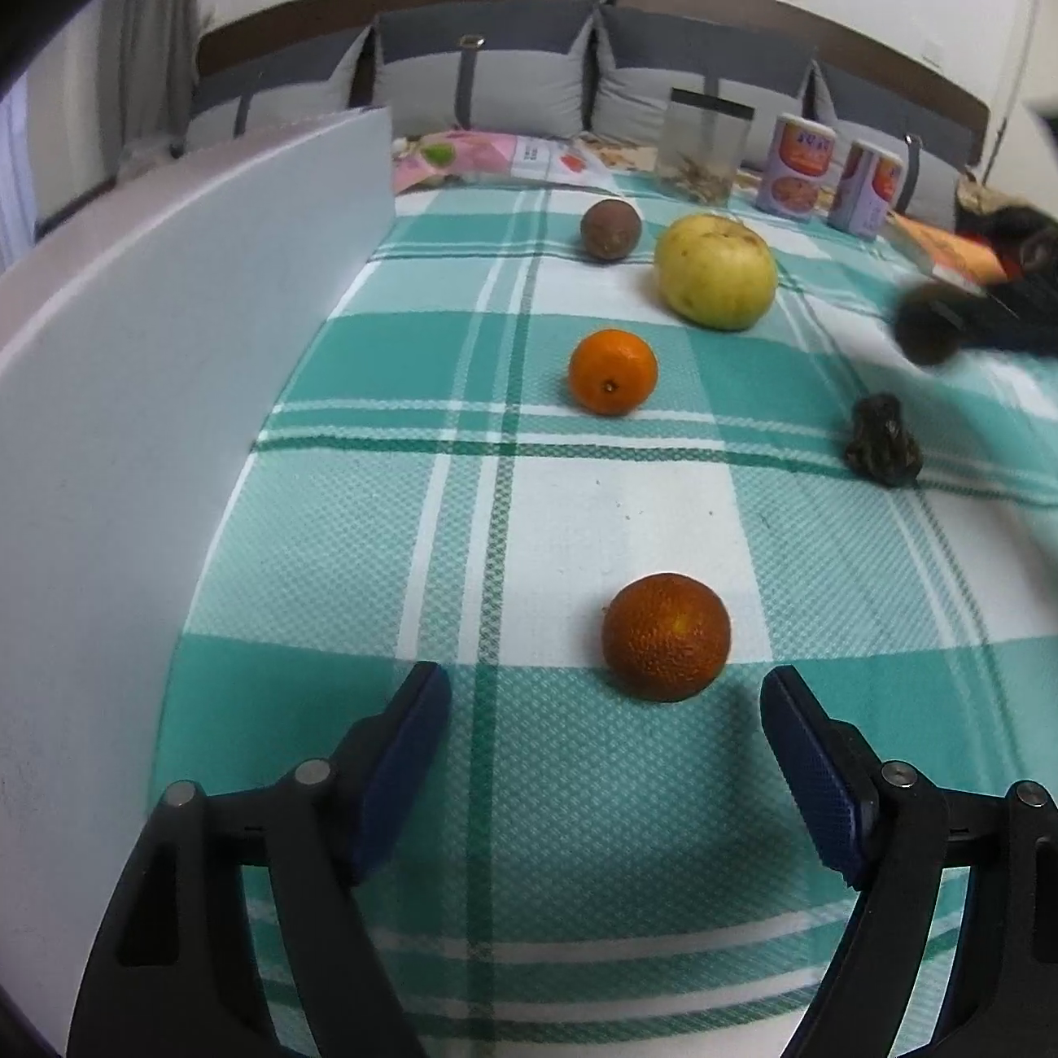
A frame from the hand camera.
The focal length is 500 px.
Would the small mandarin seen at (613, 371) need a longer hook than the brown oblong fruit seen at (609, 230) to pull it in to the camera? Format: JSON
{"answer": "no"}
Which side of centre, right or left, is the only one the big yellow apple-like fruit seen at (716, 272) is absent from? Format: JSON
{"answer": "left"}
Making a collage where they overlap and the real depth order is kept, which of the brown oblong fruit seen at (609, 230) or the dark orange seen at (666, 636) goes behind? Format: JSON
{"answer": "the brown oblong fruit"}
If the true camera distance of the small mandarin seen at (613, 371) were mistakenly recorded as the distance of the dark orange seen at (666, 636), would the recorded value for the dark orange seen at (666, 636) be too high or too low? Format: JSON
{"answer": "too high"}
